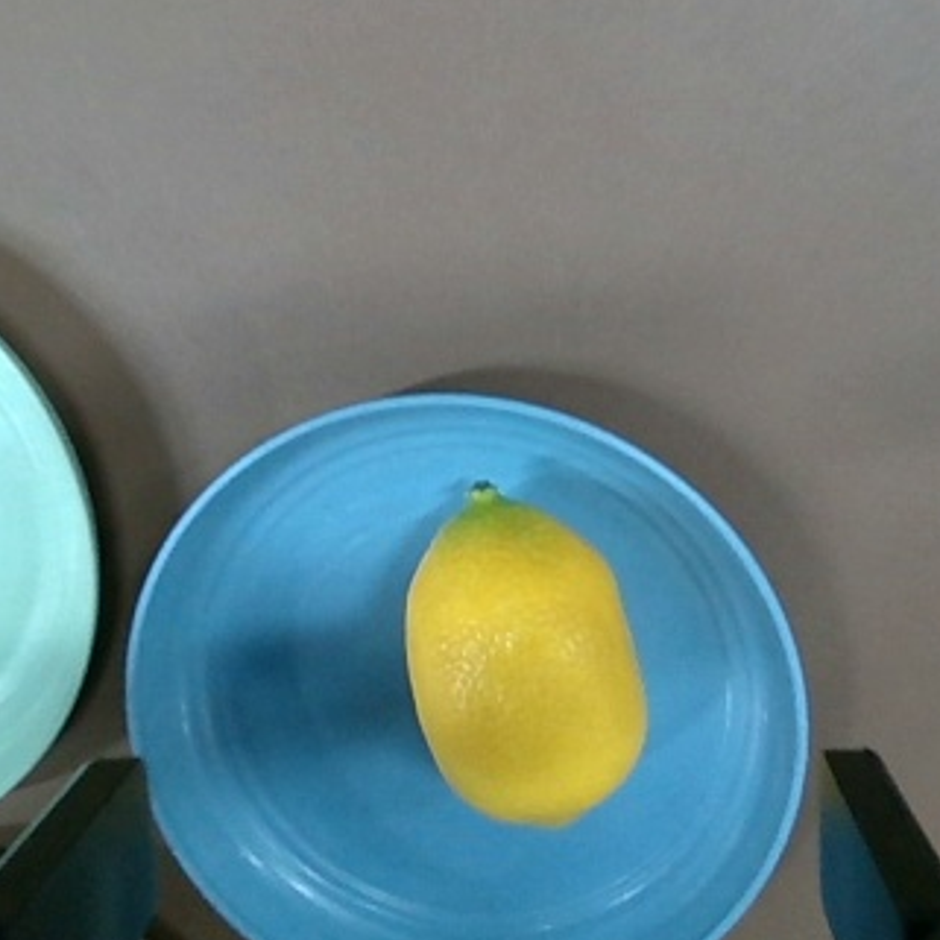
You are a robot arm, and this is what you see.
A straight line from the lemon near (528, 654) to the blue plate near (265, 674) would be 10 cm long.
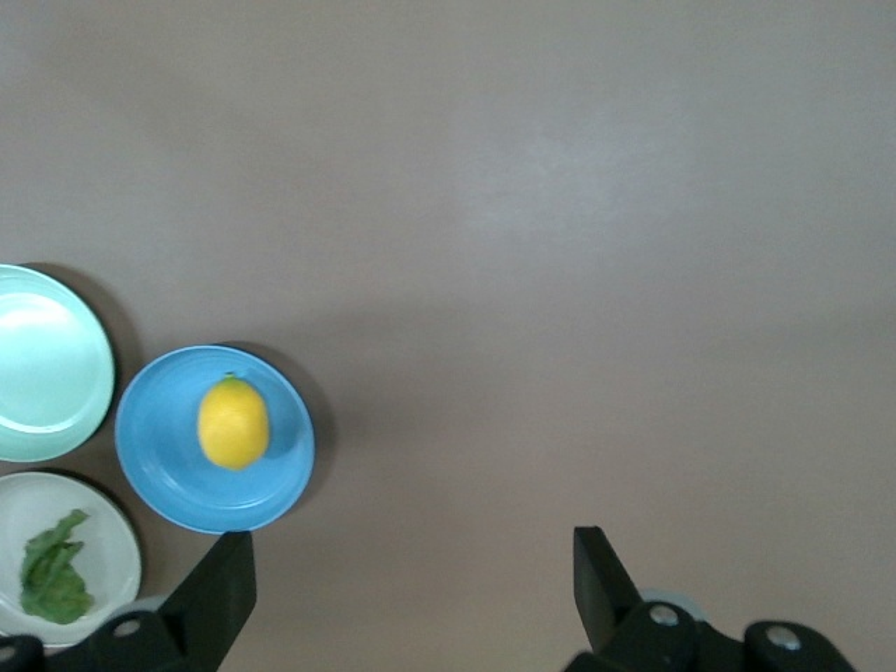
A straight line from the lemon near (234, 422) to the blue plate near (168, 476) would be 13 cm long.
